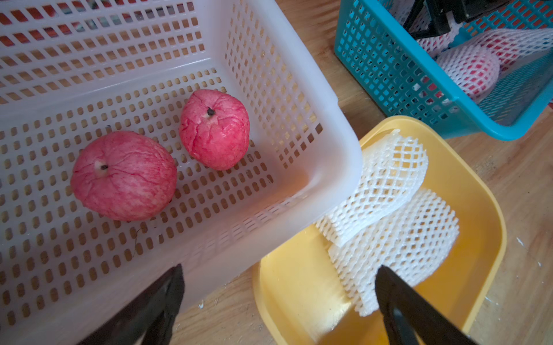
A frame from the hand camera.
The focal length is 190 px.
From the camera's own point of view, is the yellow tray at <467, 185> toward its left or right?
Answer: right
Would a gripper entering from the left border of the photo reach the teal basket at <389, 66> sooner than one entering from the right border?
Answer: no
